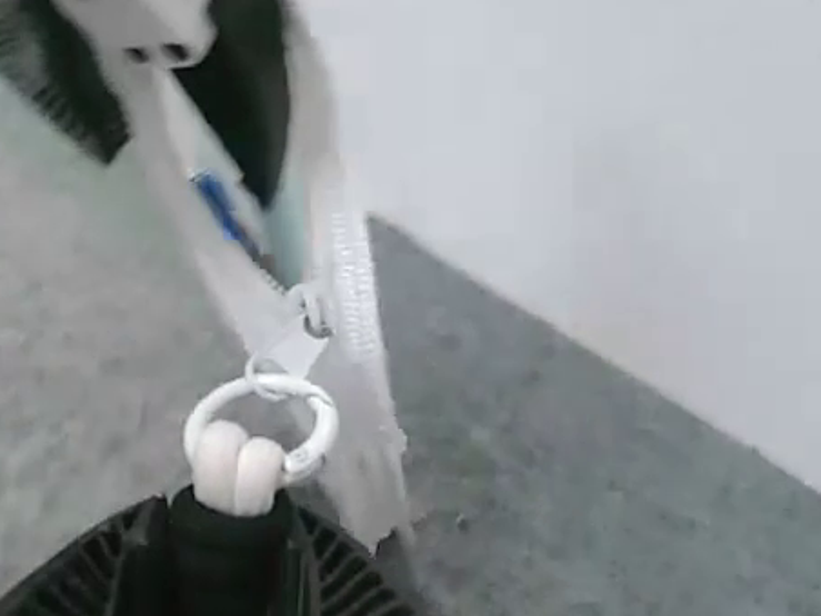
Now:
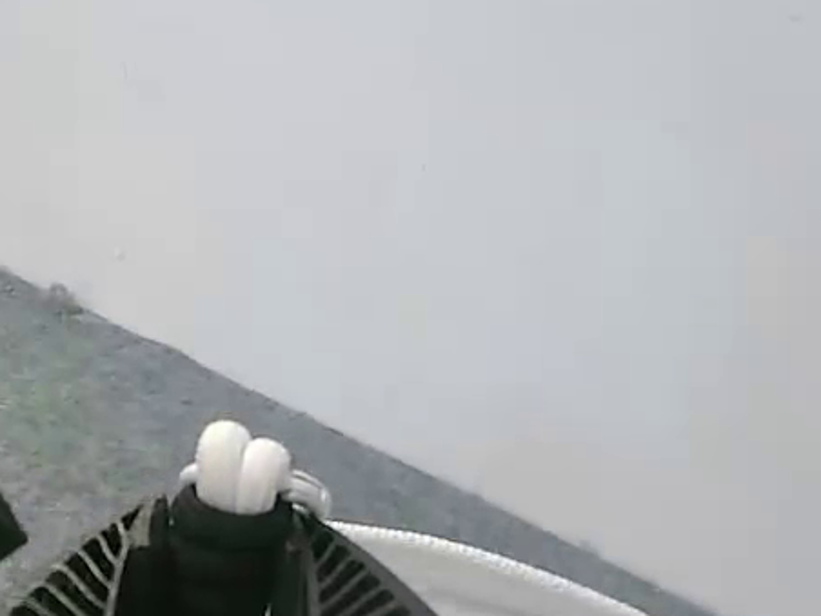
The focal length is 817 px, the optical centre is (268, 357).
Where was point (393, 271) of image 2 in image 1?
[698, 144]
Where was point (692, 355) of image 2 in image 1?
out of view
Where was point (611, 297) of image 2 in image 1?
out of view
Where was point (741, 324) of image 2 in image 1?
out of view
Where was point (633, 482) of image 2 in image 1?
out of view
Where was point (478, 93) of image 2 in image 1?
out of view
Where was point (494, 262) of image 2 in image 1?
out of view
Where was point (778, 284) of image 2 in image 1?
out of view
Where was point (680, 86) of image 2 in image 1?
out of view
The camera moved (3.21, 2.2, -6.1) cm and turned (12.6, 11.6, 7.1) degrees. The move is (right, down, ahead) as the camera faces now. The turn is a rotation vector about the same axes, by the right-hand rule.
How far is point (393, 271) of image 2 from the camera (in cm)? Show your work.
Same point in image 1: (698, 144)
Lens distortion: small
Without the rotation = (698, 144) rotated by (-12.6, -11.6, -7.1) degrees = (478, 301)
Parallax in x = 478 - 393 = 85 px
Pixels from centre = 478 - 268 = 210 px
Depth = (focal length · move right - pixels from centre · move ahead) / parallax = (817 · 3.21 - 210 · (-6.1)) / 85 = (2622.57 - (-1281)) / 85 = 3903.57 / 85 = 45.9 cm
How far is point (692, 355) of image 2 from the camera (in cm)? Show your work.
Same point in image 1: out of view, so can't triangulate
Depth by eye ≈ 40.8 cm
